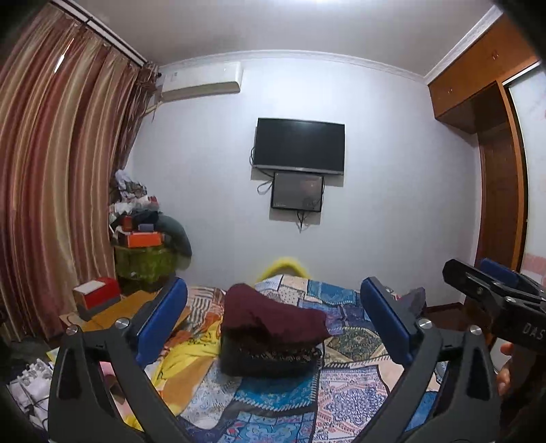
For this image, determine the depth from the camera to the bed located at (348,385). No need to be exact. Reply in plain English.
39 centimetres from the camera.
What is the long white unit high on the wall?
An air conditioner
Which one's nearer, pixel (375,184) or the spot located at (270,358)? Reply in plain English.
The spot located at (270,358), it seems.
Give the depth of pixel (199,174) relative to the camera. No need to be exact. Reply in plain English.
Approximately 159 centimetres.
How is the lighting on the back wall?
The back wall is fairly evenly lit, without harsh shadows.
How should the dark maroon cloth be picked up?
Pinch a fold and lift gently
